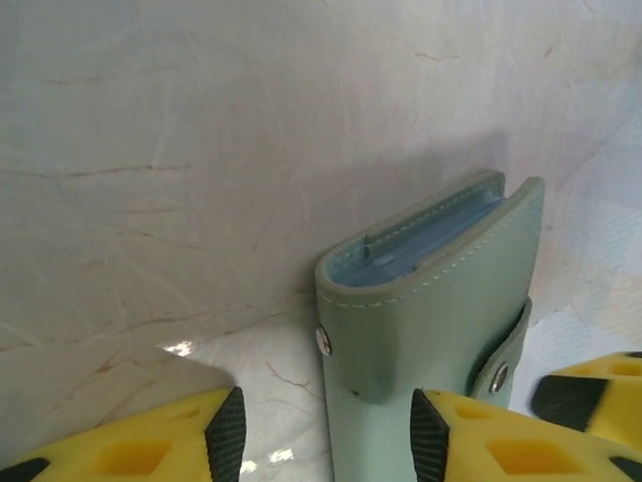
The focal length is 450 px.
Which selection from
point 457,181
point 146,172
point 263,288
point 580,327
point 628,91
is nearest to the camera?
point 146,172

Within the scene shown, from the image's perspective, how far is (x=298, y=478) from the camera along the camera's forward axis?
0.388 feet

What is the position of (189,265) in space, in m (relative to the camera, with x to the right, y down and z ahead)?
(-0.022, 0.004, 0.075)

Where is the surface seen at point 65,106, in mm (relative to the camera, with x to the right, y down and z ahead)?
(-32, -17, 56)

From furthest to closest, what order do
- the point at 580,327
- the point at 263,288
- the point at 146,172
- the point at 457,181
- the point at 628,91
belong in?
the point at 580,327 > the point at 628,91 > the point at 457,181 > the point at 263,288 > the point at 146,172

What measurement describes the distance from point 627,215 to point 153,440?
289mm

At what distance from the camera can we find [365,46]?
0.278 feet

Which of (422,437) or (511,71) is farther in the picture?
(511,71)

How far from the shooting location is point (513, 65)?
0.122m

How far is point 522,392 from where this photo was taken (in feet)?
0.775

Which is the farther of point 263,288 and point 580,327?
point 580,327

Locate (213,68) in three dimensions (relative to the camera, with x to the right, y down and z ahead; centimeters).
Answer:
(-1.6, -2.6, 6.7)

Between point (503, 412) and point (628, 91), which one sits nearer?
point (503, 412)

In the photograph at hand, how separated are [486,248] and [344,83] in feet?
0.164

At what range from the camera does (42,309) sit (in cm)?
6.2

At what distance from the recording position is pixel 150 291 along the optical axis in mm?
72

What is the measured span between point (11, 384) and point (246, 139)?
0.163 ft

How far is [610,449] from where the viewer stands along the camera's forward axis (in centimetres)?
6.4

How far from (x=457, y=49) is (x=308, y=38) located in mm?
45

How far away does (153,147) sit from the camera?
65mm

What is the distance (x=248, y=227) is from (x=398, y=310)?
0.107 ft

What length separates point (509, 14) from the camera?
113mm
